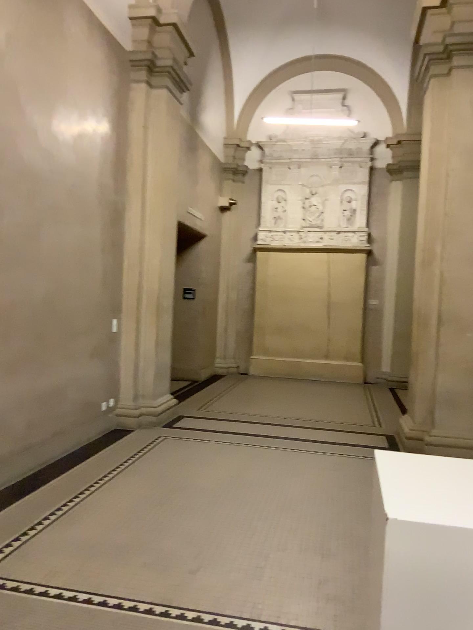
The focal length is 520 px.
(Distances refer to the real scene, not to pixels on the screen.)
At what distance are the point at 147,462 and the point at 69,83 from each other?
3525mm

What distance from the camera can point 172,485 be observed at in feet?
13.5

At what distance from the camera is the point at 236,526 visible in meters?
3.41

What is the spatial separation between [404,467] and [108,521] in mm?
2410

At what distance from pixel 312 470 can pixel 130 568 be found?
84.3 inches

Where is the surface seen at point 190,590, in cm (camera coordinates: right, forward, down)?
(-24, 265, 141)

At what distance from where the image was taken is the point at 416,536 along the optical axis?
125cm

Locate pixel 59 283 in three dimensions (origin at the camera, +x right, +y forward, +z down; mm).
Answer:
(-1590, 4664, -269)

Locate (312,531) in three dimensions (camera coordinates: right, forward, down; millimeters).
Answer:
(485, 3367, 1407)

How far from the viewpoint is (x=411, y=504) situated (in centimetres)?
135

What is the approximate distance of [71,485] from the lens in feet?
13.3

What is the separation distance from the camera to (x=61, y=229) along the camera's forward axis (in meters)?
4.68

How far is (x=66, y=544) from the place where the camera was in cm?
311

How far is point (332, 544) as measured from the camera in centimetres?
321

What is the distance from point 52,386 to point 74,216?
1.59m

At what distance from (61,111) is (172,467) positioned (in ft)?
10.8

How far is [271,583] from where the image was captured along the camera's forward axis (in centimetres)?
275
